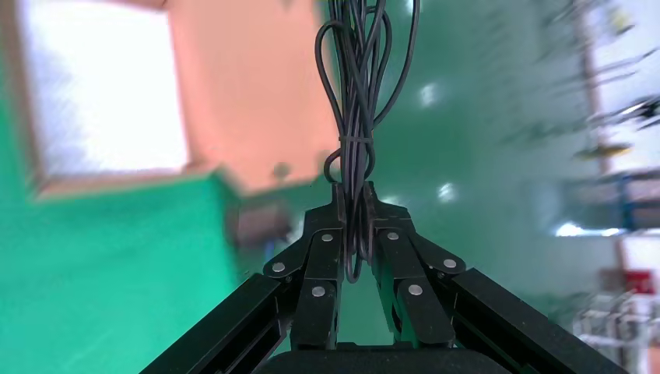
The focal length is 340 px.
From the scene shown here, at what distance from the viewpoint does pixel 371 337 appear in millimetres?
652

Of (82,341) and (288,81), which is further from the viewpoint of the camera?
(288,81)

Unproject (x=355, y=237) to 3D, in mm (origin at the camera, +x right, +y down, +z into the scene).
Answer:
(10, 20, 147)

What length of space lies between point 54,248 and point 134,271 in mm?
79

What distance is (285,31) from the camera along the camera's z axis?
479 mm

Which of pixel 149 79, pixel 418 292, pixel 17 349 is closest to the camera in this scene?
pixel 418 292

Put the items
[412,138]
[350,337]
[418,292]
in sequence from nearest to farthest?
1. [418,292]
2. [350,337]
3. [412,138]

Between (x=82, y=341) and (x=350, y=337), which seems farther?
(x=350, y=337)

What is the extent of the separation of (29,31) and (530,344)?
0.475m

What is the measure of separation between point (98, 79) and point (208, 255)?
9.49 inches

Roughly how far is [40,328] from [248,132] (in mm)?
305

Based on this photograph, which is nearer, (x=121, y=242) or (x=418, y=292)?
(x=418, y=292)

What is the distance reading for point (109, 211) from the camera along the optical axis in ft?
1.235

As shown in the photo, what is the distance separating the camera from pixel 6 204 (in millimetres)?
323

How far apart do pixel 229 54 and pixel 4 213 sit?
29.2 cm

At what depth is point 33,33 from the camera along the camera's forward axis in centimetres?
33.8

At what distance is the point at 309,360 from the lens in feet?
0.218

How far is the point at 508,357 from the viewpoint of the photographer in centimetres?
8.2

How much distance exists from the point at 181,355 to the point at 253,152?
0.415 metres

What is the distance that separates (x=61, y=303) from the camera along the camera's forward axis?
342 millimetres

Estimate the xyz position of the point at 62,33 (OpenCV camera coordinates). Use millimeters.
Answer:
(-284, -166, 355)

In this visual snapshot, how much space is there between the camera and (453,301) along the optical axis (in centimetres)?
9.7

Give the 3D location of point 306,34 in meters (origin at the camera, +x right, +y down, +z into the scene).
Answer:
(-0.039, -0.233, 0.505)
